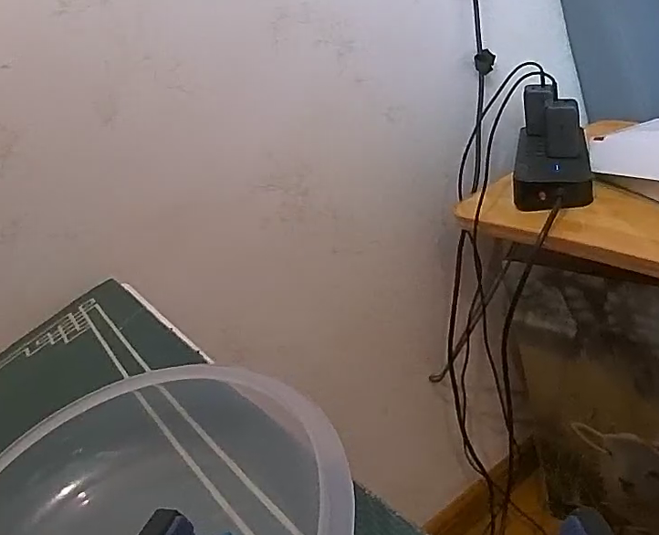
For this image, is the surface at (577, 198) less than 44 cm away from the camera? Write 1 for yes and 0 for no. 0
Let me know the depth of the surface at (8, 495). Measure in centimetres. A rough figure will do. 24 cm
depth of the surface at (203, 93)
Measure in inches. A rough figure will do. 23 in
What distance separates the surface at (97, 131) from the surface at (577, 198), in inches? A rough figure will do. 20 in
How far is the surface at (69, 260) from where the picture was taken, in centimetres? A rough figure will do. 54 cm
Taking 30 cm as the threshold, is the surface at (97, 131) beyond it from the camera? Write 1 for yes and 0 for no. 1
